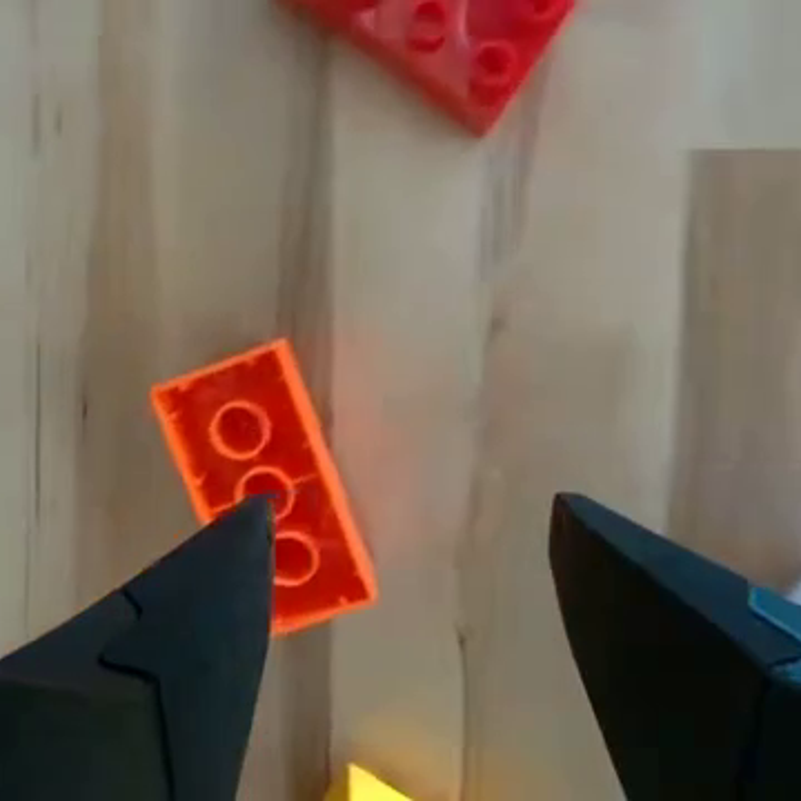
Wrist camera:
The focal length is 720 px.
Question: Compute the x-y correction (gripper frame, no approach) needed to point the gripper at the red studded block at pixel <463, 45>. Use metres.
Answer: To line the gripper up with the red studded block at pixel <463, 45>, it should move 0.015 m right and 0.075 m up.

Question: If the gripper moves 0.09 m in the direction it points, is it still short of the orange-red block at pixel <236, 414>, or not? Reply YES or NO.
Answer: NO

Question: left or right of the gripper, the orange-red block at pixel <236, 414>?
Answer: To center on the orange-red block at pixel <236, 414>, the arm must translate left.

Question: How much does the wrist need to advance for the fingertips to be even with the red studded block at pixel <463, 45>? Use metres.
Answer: The axial distance from the jaws to the red studded block at pixel <463, 45> is 0.088 m.

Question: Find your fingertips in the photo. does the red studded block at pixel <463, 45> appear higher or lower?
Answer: The red studded block at pixel <463, 45> is higher in the photo.

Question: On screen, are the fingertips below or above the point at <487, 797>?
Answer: In the image, the fingertips are above the point at <487, 797>.

